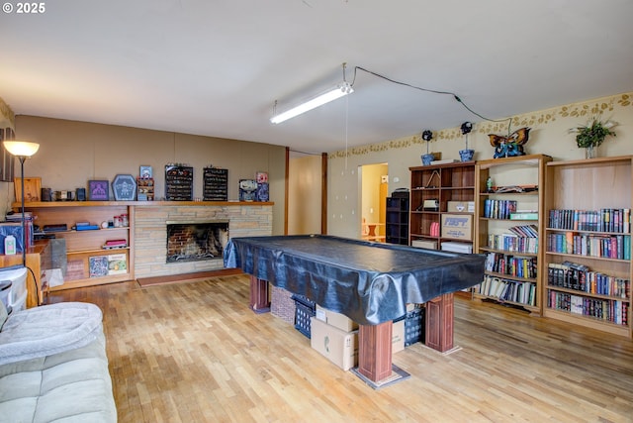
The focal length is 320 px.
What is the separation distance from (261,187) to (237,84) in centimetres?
357

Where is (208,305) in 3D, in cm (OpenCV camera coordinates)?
(-141, 122, 420)

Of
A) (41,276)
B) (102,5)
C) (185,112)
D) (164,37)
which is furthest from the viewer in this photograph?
(185,112)

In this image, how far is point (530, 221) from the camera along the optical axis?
14.1 ft

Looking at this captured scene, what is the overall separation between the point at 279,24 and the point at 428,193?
4085 millimetres

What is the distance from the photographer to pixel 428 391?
2.34m

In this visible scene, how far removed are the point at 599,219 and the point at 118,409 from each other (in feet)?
16.0

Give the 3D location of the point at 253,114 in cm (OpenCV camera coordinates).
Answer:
(-89, -137, 455)

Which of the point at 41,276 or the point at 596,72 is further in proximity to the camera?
the point at 41,276

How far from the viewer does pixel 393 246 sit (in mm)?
3631

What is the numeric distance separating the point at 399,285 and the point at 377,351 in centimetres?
61

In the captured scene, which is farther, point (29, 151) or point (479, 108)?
point (479, 108)

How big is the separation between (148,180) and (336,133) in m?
3.39

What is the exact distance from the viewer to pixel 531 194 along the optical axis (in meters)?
4.28

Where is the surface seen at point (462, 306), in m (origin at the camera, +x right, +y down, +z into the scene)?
(1.96, 1.27, 4.34)

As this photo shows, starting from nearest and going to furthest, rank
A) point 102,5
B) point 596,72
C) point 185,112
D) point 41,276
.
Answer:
point 102,5 < point 596,72 < point 41,276 < point 185,112

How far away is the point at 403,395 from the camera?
2.29 meters

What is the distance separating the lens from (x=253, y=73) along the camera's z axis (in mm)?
3129

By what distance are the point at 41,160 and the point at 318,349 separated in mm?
4977

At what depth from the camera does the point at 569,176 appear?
403cm

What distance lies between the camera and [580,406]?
2.18m

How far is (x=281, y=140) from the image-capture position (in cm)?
651
